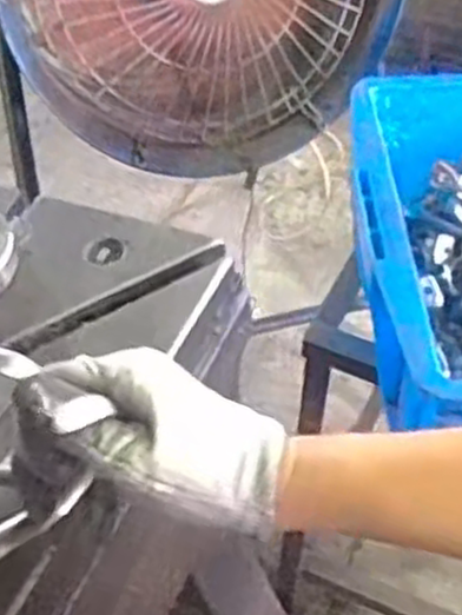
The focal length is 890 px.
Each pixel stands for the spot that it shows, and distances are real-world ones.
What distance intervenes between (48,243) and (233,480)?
245mm

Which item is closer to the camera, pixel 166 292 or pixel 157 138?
pixel 166 292

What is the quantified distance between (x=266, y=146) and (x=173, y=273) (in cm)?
56.2

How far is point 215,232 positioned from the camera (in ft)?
5.725

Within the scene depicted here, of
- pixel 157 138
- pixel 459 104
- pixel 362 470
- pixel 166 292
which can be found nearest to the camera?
pixel 362 470

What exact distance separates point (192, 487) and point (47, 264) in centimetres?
23.2

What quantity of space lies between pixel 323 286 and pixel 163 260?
108.1cm

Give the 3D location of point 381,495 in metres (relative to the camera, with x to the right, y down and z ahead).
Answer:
(0.061, 0.077, 0.361)

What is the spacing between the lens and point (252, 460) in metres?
0.373

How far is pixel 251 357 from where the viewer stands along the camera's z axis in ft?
4.888

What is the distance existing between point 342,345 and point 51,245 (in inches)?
13.01

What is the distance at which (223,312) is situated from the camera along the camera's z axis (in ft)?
1.758

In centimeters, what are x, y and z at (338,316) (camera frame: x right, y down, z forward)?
(9.7, 0.8, 80.0)

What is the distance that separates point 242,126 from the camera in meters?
1.041

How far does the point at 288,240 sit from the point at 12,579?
1.290m

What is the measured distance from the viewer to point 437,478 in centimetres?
35.8

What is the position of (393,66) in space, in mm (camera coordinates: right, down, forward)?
(358, -532, 1971)

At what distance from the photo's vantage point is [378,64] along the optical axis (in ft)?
3.600

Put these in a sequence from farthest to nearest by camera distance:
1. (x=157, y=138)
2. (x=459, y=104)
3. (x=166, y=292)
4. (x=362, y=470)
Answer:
1. (x=157, y=138)
2. (x=459, y=104)
3. (x=166, y=292)
4. (x=362, y=470)

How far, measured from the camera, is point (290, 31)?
1008mm

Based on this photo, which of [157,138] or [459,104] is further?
[157,138]

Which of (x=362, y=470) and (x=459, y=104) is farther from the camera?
(x=459, y=104)

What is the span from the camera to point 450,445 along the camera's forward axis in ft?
1.188
